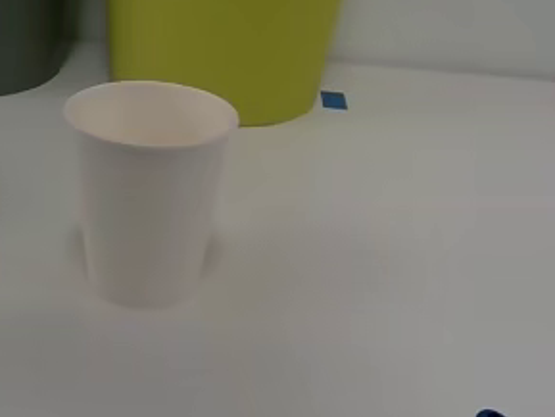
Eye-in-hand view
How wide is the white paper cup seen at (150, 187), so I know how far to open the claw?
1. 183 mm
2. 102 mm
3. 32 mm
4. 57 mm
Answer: 4
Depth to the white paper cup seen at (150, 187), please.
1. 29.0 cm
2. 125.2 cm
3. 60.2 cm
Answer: 1
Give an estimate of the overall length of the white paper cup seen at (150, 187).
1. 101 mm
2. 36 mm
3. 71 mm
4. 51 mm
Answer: 1
